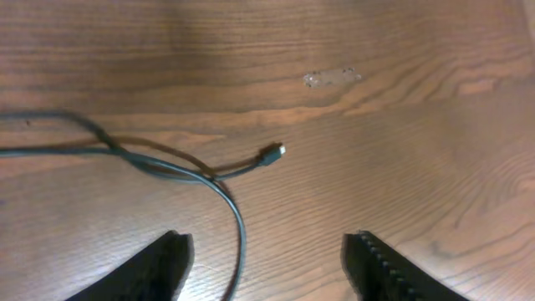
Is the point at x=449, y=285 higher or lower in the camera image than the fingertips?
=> The point at x=449, y=285 is lower in the camera image.
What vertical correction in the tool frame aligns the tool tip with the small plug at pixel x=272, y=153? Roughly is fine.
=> The gripper should go 5 centimetres down.
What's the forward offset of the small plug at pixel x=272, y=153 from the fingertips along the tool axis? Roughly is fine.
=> Around 17 centimetres to go.
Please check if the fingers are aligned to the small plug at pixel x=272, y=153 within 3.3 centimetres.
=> no
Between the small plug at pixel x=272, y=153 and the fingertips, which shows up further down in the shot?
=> In the shot, the fingertips appear further down.
